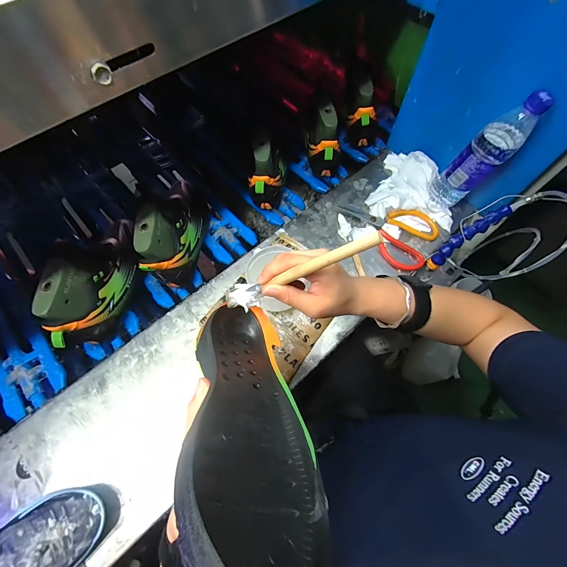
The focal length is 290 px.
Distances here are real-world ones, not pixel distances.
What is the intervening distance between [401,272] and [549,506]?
412 millimetres

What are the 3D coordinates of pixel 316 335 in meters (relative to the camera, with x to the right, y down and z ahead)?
(0.055, 0.087, 0.475)

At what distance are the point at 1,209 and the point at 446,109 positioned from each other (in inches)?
39.26

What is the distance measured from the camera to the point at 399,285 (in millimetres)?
330

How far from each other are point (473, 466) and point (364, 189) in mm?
547

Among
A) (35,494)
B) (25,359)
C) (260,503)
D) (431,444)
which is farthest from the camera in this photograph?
(25,359)

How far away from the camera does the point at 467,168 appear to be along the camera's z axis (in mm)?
515

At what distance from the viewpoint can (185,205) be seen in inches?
22.41

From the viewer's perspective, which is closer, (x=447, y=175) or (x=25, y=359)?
(x=25, y=359)

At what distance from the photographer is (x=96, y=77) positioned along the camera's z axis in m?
0.243

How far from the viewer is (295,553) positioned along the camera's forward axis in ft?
0.517

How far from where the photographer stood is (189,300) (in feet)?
1.675

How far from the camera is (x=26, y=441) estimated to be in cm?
41.6

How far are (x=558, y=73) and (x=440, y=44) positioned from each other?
0.593 ft

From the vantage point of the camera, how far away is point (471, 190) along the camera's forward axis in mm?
598

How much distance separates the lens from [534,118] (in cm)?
42.4

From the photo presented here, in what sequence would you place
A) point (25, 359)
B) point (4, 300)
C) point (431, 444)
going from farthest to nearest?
point (4, 300), point (25, 359), point (431, 444)

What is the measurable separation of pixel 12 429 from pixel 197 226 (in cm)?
43.1

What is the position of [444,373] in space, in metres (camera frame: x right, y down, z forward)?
(0.563, 0.314, 0.995)

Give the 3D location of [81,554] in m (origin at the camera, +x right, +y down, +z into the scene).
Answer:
(-0.246, 0.330, 0.347)

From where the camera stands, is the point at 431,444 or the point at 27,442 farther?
the point at 27,442
